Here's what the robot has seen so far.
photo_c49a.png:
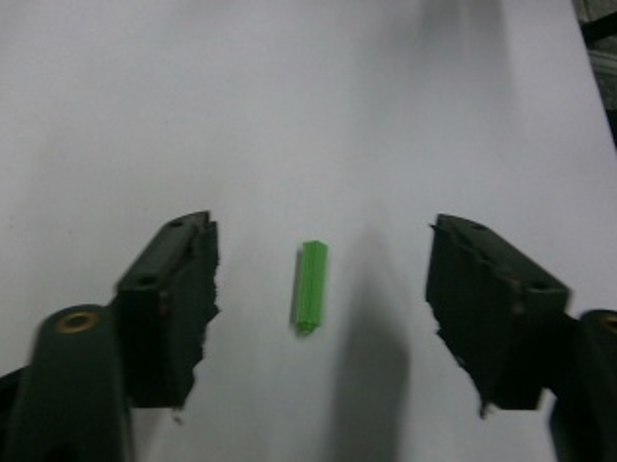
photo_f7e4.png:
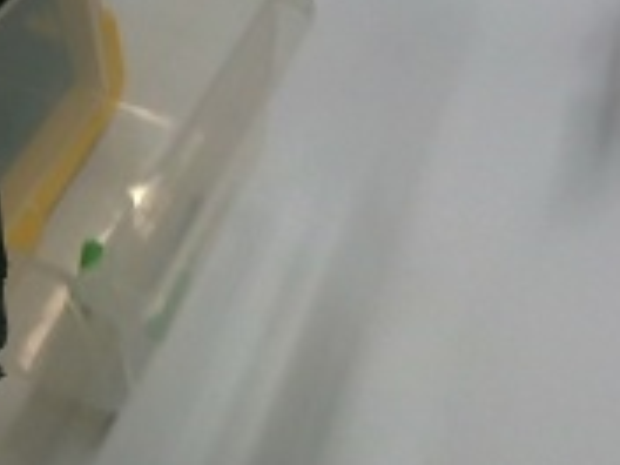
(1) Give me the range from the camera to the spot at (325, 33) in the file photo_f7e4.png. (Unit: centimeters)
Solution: 36.2
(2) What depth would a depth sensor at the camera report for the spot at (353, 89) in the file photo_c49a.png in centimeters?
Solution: 15.9
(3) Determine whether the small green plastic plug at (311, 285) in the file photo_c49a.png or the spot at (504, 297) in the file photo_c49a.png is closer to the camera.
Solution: spot at (504, 297) in the file photo_c49a.png
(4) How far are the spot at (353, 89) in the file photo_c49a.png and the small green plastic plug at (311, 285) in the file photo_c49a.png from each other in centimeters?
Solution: 8.2
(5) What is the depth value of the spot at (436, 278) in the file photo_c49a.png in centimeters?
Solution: 9.6
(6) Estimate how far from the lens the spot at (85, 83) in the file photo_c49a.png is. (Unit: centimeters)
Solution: 14.0
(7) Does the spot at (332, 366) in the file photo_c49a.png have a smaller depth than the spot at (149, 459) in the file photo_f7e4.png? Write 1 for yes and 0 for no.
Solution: 1
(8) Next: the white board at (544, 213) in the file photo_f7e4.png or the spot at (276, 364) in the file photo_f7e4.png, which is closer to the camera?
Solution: spot at (276, 364) in the file photo_f7e4.png
